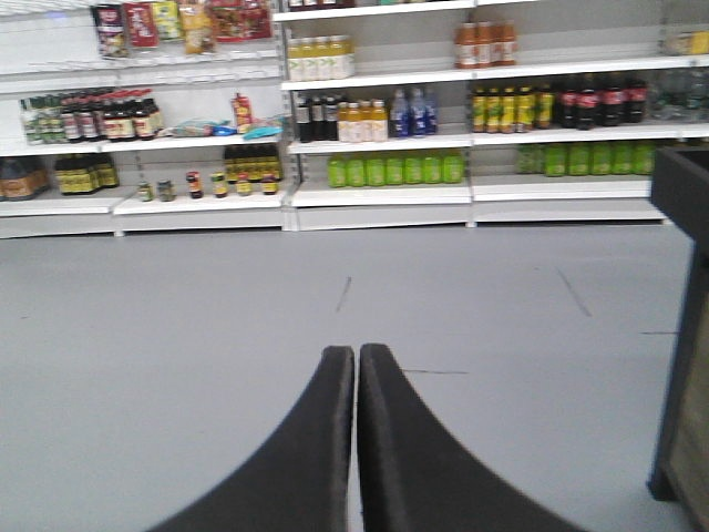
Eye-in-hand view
At what distance from the camera does point [646, 136] appear? Roughly is fine.
It's roughly 8 ft from the lens.
Please report the distance between the lens and point [252, 176]. Roughly is fine.
That's 10 ft.
What's the distance to point [474, 398] from the camera position? Roughly is fine.
5 ft, roughly.
How far off is point [252, 176] from point [119, 77]? Roughly is fine.
~3 ft
quick q: point [383, 122] under 7 ft from the cam? True or false?
False
